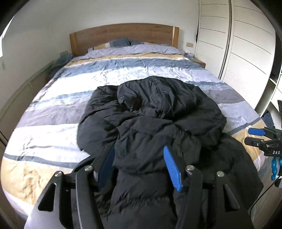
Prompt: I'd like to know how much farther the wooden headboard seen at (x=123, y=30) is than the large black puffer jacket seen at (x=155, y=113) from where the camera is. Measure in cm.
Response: 99.1

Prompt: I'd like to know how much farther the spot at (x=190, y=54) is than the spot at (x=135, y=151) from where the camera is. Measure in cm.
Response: 141.6

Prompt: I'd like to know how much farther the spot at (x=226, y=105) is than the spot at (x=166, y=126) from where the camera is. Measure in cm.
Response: 21.2

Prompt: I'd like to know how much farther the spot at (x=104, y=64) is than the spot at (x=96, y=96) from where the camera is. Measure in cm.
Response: 51.3

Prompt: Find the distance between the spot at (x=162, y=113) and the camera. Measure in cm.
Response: 26.0

